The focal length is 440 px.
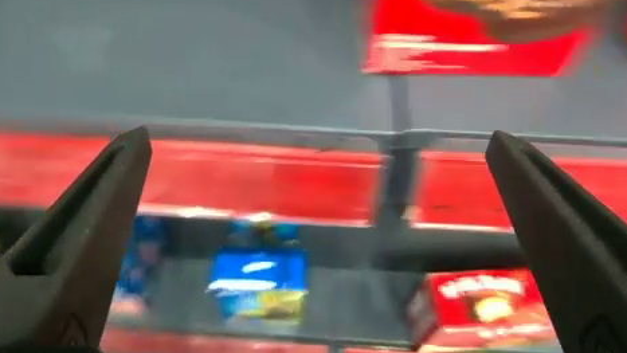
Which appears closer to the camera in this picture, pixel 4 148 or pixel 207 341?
pixel 4 148

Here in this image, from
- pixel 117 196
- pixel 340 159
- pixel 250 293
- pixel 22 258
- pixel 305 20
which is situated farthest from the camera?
pixel 250 293

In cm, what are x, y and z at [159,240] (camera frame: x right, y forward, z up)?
(-19.9, 56.1, -8.3)

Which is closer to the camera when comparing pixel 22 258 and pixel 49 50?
pixel 22 258

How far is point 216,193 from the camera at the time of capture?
7.97 inches

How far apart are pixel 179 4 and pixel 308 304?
1.339 ft

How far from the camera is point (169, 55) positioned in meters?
0.217

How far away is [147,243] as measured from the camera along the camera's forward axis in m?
0.537

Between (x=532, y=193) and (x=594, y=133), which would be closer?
(x=532, y=193)

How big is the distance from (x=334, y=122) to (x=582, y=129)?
107 millimetres

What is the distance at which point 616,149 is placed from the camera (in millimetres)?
191

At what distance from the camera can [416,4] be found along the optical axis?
0.584 feet

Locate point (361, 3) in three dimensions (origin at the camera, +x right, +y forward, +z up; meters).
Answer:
(0.027, 0.243, 0.097)

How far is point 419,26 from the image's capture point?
0.614ft

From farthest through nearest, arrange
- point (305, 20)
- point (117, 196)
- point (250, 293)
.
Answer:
point (250, 293) > point (305, 20) > point (117, 196)

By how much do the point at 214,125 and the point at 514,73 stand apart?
143 mm

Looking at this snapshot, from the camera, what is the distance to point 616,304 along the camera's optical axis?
0.078 m

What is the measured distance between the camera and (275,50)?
220mm

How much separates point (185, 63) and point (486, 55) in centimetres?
14.3

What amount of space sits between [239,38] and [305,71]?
4.2 centimetres

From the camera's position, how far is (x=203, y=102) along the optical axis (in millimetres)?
201

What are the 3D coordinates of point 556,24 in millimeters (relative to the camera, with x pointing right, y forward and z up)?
(102, 187, 64)

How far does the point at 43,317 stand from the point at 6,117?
0.169 m
